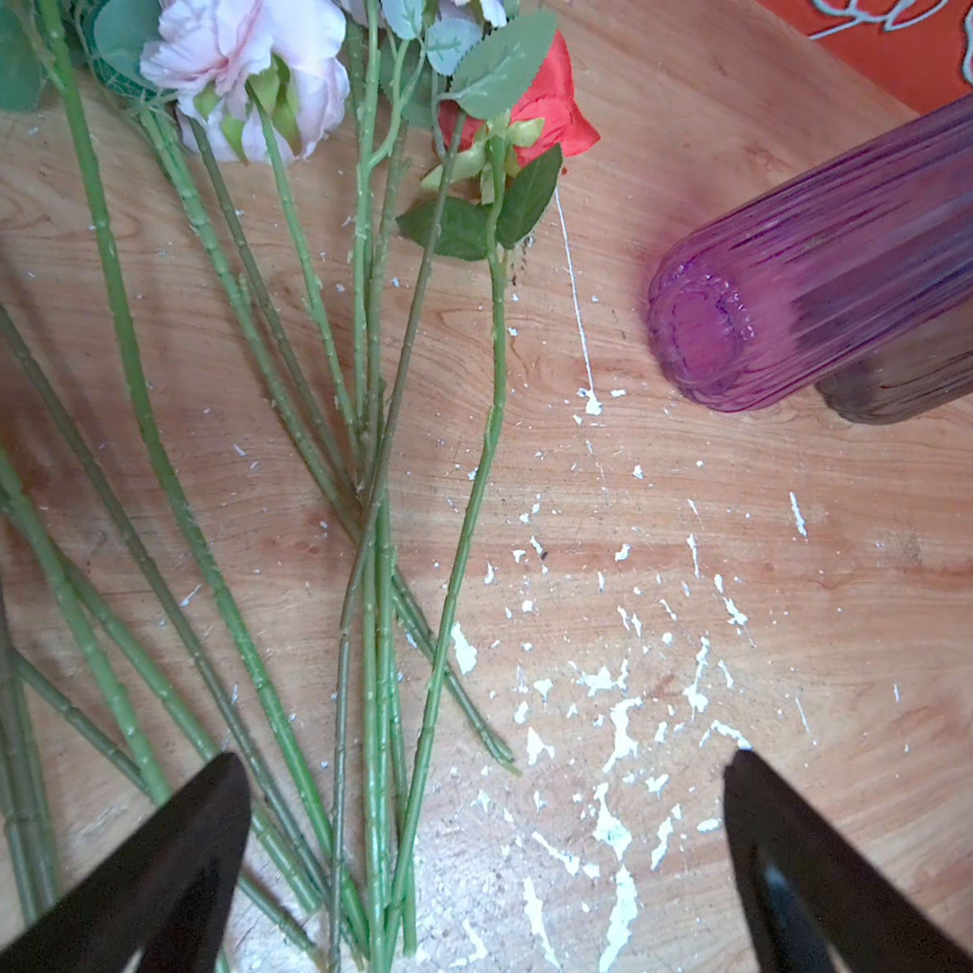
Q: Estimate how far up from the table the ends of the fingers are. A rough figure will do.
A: 13 cm.
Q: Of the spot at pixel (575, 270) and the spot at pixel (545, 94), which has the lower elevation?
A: The spot at pixel (575, 270).
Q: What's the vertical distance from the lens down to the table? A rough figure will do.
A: 23 cm.
